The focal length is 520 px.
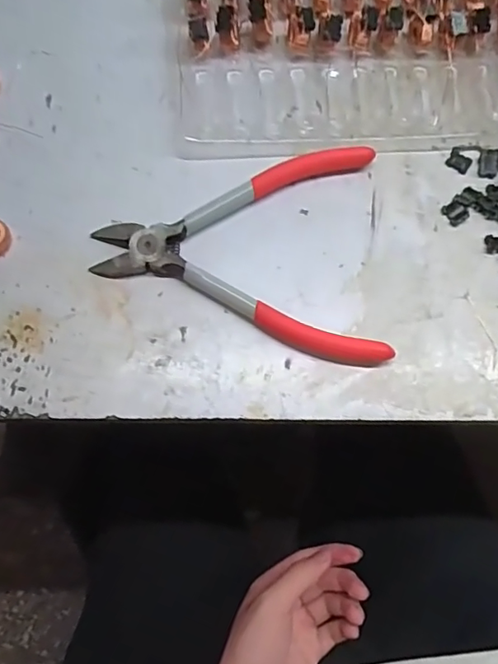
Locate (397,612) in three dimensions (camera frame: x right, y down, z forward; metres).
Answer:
(0.115, 0.218, 0.398)

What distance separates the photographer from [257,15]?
0.291m

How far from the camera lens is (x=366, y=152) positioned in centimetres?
28.4

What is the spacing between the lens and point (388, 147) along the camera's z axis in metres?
0.296

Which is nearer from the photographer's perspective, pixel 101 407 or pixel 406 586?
pixel 101 407

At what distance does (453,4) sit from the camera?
1.007ft

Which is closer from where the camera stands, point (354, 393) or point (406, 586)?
point (354, 393)

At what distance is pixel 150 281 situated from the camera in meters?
0.262

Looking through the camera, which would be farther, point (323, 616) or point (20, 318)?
point (323, 616)

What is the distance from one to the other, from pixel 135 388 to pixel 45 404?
1.63 inches

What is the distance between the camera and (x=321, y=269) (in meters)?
0.270

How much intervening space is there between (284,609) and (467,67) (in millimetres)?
362

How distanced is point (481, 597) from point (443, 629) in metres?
0.037

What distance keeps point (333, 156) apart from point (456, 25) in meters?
0.108

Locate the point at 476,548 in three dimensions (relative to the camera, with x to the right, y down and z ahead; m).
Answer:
(0.178, 0.170, 0.404)

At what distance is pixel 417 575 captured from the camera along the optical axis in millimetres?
408

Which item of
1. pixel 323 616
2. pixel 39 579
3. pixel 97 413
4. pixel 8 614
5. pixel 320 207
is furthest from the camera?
pixel 39 579

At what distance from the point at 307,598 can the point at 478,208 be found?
311 mm

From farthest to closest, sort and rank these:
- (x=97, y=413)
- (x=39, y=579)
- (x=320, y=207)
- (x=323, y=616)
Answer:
(x=39, y=579) → (x=323, y=616) → (x=320, y=207) → (x=97, y=413)

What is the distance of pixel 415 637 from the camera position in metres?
0.384

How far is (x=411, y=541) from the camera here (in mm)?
424

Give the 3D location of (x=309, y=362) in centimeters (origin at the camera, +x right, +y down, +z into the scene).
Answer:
(2.9, 1.5, 25.5)

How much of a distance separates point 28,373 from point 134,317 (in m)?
0.056
